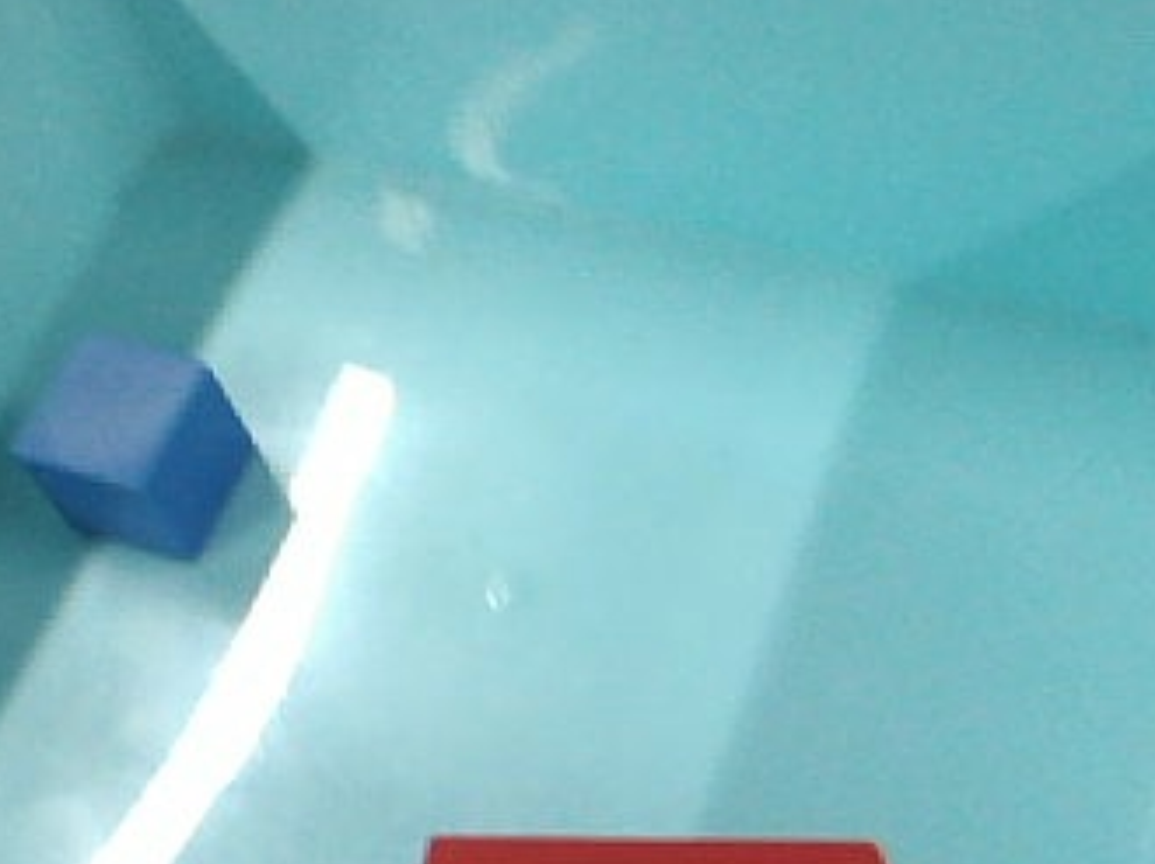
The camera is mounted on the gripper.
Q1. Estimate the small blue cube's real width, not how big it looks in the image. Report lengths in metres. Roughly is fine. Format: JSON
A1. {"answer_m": 0.05}

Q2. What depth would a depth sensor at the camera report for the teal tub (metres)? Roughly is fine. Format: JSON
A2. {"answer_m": 0.42}

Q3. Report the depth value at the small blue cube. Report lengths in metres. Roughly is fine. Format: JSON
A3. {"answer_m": 0.38}

